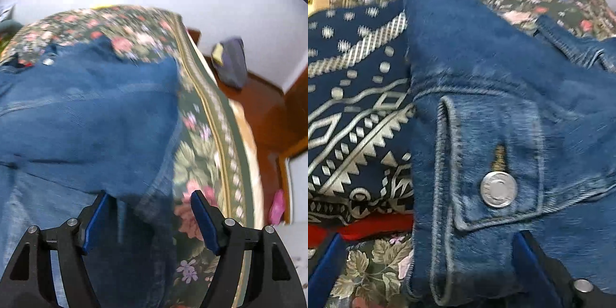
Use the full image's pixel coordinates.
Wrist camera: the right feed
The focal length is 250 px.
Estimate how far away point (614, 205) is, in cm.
11.9
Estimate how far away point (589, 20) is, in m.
0.311
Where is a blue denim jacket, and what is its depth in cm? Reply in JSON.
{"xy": [571, 135], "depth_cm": 12.9}
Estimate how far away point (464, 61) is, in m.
0.121
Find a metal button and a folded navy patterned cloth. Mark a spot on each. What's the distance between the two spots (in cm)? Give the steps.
Metal button: at (498, 189), depth ≈ 10.9 cm
Folded navy patterned cloth: at (339, 127), depth ≈ 12.5 cm
Difference in the image plane ≈ 8.5 cm
Depth difference = 12.5 - 10.9 = 1.6 cm
Straight-line distance = √(difference in the image plane² + depth difference²) = √(8.5² + 1.6²) = 8.6 cm
